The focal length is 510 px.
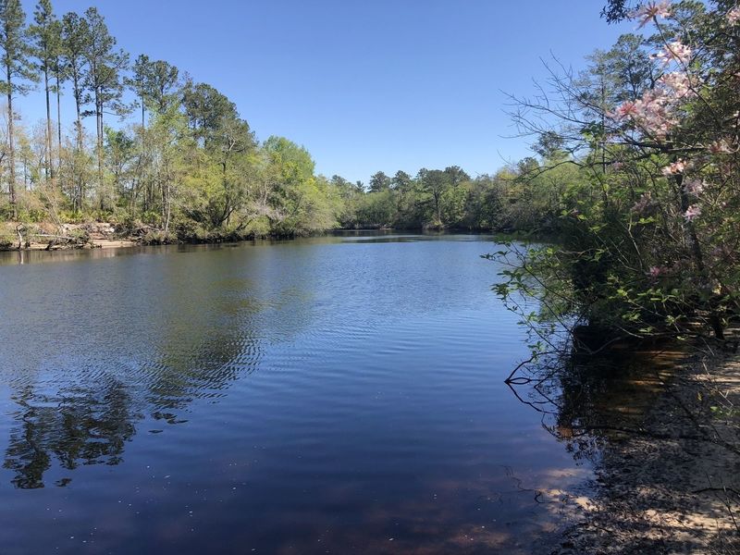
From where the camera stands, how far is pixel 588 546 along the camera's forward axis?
13.0ft

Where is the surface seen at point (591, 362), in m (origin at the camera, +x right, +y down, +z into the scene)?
(3.86, 1.48, 8.90)

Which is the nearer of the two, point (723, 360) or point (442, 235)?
point (723, 360)

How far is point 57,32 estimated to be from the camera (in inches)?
1822

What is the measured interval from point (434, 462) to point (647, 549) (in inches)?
92.3

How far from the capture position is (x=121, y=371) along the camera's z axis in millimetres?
9570

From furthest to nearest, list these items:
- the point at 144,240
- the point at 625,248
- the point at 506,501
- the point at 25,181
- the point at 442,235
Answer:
the point at 442,235 → the point at 144,240 → the point at 25,181 → the point at 625,248 → the point at 506,501

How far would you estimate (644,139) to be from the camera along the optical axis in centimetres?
401

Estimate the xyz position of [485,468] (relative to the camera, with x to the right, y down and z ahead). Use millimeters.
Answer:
(1251, 2075, 5543)

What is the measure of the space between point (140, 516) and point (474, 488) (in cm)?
321

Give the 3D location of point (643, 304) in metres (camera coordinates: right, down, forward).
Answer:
(3.92, 0.39, 7.32)

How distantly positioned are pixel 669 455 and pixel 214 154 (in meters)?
60.4

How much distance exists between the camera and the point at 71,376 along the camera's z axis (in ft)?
30.5

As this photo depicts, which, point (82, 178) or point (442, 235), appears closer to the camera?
point (82, 178)

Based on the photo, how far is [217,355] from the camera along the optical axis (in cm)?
1058

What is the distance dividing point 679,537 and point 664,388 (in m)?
3.97

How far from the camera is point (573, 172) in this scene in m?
13.4

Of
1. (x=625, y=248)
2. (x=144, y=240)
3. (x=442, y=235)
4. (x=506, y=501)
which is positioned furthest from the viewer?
(x=442, y=235)

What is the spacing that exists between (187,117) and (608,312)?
61.3 m

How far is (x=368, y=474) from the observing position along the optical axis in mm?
5488

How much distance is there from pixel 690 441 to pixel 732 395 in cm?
138

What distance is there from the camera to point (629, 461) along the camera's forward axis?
5.34 meters

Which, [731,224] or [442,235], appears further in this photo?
[442,235]
